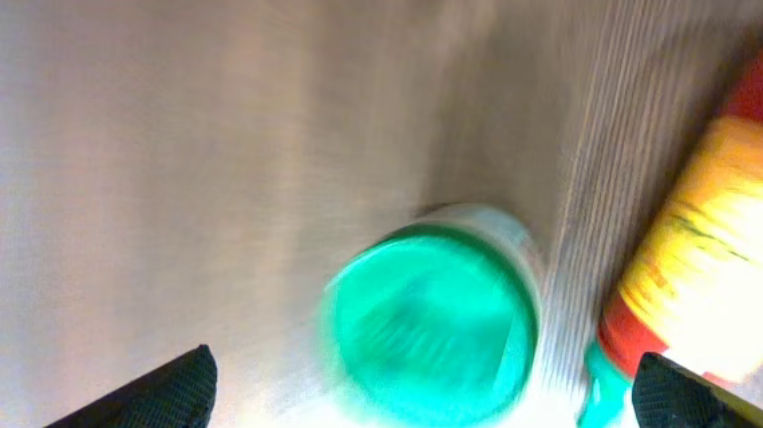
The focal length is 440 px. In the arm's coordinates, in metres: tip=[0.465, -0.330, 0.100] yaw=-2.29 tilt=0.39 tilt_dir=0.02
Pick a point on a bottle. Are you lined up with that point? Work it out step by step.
Bottle: at (742, 272)
Going straight down, the gripper lands at: (489, 257)
Gap right in the picture ~ 0.083 m
Gap up in the picture ~ 0.013 m (as if seen from straight overhead; perspective puts the point's pixel below the landing spot)
Picture right, in the arm's axes = (cos(yaw), sin(yaw)) = (cos(-2.29), sin(-2.29)) = (-0.659, -0.752)
Picture up, in the arm's axes = (-sin(yaw), cos(yaw)) = (0.752, -0.659)
Move = gap right * picture right + gap up * picture up = 0.083 * (-0.659, -0.752) + 0.013 * (0.752, -0.659) = (-0.045, -0.071) m
Target = tip + move = (0.465, -0.330) + (-0.045, -0.071) = (0.420, -0.401) m
Length of the move = sqrt((-0.045)**2 + (-0.071)**2) = 0.084 m
Lined up (within 0.02 m)? 0.084 >= 0.02, so no
